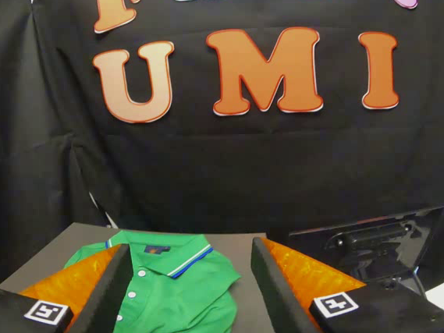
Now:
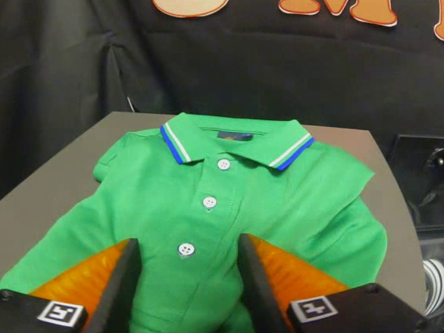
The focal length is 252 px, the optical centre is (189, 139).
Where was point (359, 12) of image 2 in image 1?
[286, 103]
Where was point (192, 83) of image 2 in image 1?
[142, 179]
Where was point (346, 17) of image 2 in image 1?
[274, 111]
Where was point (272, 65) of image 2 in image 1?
[211, 162]
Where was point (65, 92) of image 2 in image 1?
[33, 187]
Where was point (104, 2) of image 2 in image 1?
[64, 103]
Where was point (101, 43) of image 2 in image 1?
[63, 143]
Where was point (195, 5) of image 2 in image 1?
[142, 111]
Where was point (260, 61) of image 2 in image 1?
[200, 160]
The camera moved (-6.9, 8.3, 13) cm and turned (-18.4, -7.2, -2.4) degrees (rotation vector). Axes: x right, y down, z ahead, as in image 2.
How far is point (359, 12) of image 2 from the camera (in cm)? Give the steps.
In image 1: (286, 103)
Lens distortion: too large to triangulate
Depth ≈ 50.9 cm
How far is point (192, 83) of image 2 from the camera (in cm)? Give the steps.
In image 1: (142, 179)
Lens distortion: too large to triangulate
Depth ≈ 85.3 cm
